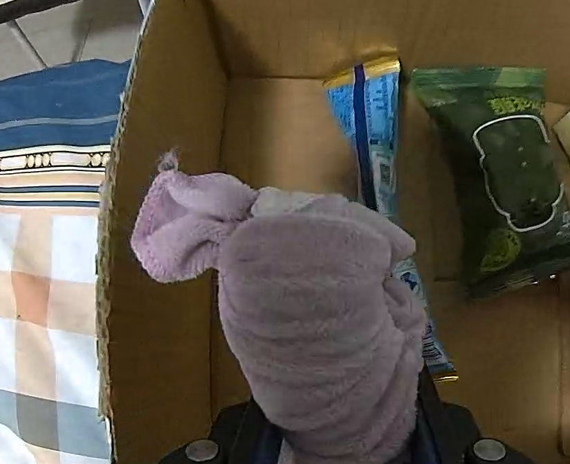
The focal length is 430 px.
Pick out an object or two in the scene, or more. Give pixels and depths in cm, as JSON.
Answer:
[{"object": "blue pack", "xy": [373, 134], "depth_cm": 20.3}, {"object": "rolled lilac towel", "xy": [317, 314], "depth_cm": 8.2}, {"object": "green pack", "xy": [511, 175], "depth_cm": 18.4}, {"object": "open cardboard box", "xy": [159, 352], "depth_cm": 14.4}]

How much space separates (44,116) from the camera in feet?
0.794

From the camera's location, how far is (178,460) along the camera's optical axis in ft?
0.244

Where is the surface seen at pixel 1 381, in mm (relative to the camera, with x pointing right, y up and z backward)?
(-180, -87, -211)

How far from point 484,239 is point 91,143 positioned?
0.741 ft

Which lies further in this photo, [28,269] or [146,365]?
[28,269]

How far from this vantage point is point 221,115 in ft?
0.732

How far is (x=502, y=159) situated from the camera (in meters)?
0.187

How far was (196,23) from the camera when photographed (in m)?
0.173

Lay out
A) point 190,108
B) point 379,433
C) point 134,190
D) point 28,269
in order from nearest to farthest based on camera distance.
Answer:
point 379,433 → point 134,190 → point 190,108 → point 28,269

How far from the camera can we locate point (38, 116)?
0.242 metres

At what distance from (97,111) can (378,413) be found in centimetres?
23.7

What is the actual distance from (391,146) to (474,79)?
6.4 cm

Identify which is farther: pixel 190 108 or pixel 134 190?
pixel 190 108

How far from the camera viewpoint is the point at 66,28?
1.088m

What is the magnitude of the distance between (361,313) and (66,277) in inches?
7.74

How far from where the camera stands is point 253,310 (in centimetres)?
8.4

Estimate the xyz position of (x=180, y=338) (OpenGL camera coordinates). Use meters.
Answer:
(-0.042, -0.042, -0.164)
